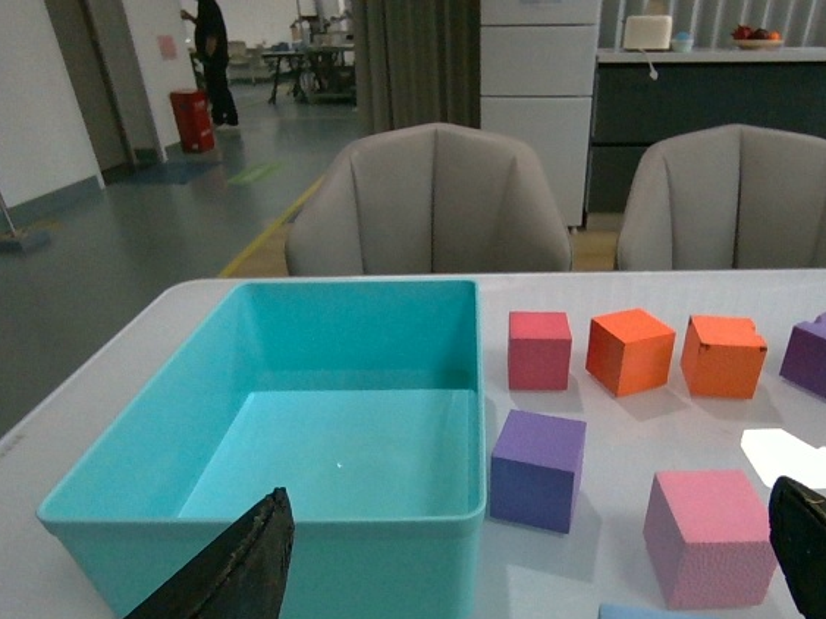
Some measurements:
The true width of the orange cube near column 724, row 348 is 7.2 cm.
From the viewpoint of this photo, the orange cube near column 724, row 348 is 53.6 cm away.
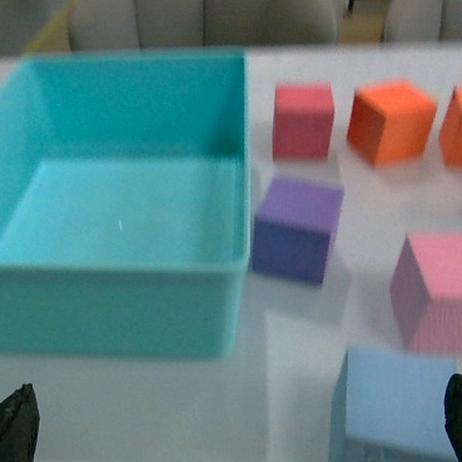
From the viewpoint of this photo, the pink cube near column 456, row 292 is 31.1 cm away.
